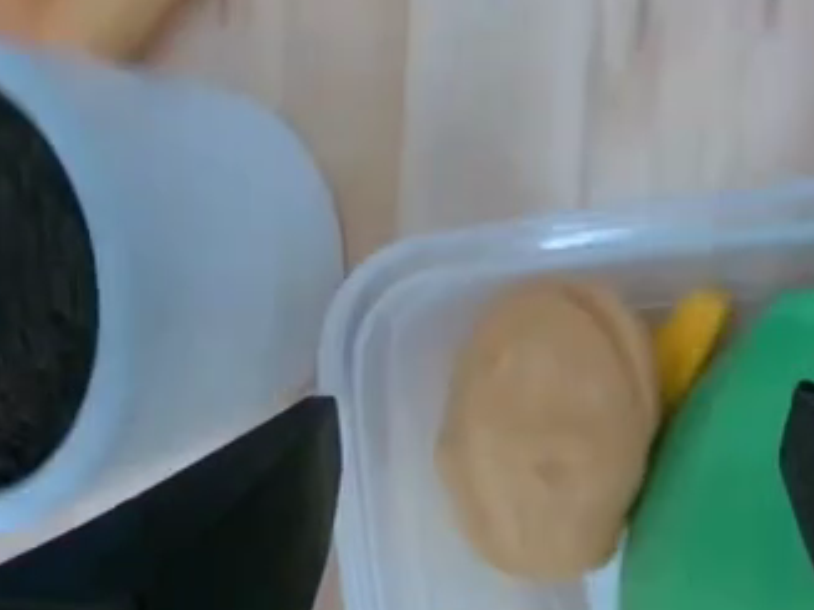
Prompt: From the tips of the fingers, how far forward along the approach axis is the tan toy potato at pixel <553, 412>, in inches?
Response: 1.3 inches.

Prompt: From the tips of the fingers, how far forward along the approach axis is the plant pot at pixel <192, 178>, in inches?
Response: 2.2 inches.

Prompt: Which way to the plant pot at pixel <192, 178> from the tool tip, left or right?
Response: Left.

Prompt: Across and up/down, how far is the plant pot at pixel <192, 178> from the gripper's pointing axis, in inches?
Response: 2.6 inches left, 0.9 inches up.

